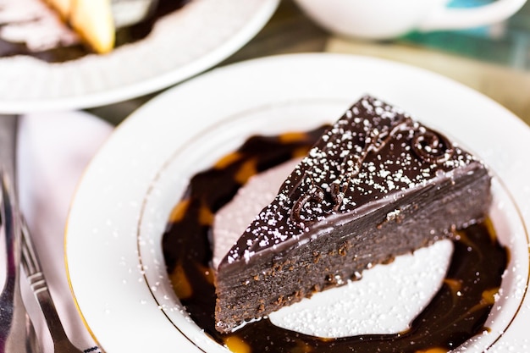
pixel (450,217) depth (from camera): 14 inches
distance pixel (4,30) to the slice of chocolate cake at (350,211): 7 inches
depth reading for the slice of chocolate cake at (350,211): 13 inches
